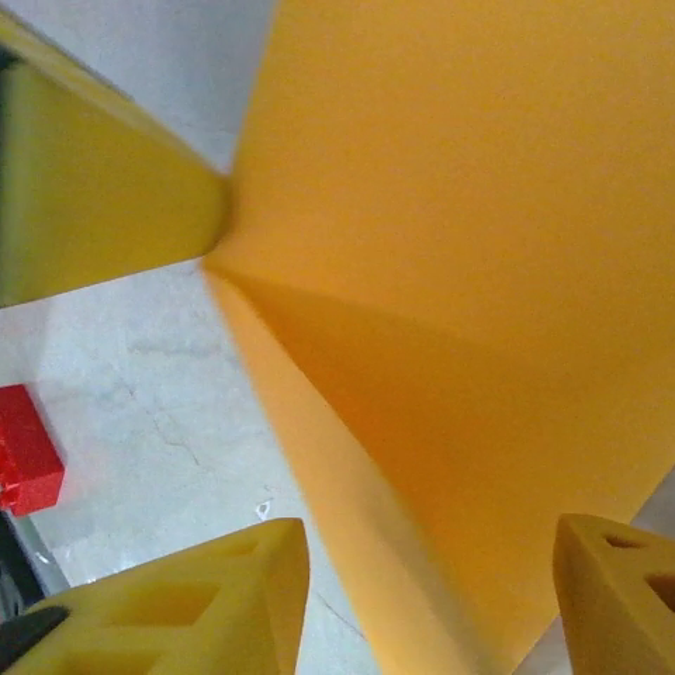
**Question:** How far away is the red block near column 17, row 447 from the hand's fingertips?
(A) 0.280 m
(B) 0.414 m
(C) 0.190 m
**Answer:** A

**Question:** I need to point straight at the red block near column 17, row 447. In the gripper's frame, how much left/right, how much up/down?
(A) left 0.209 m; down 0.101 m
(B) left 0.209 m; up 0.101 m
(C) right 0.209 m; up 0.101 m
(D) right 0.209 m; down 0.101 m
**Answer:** A

